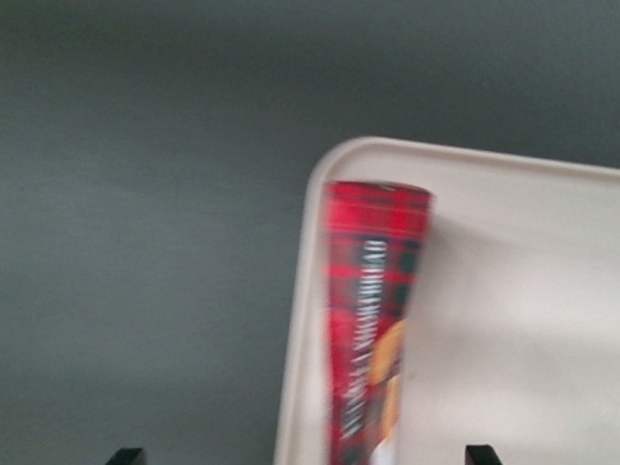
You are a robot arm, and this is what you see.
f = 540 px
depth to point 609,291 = 11.7 inches
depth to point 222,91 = 12.5 inches
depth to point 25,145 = 12.8 inches
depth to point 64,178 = 12.7 inches
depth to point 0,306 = 12.7 inches
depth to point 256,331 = 12.3 inches
